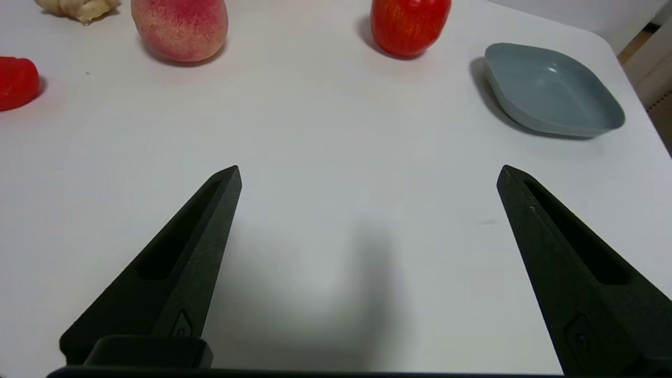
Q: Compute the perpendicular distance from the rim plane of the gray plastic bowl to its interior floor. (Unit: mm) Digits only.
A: 21
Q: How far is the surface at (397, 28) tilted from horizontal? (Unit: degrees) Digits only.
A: 87
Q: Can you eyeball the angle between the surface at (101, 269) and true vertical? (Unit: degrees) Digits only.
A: 90
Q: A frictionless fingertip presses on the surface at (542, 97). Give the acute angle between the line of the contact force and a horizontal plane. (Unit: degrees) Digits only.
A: 89
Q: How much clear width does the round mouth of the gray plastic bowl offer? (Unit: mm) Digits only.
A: 131
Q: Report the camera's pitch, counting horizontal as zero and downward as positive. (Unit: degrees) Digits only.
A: 53
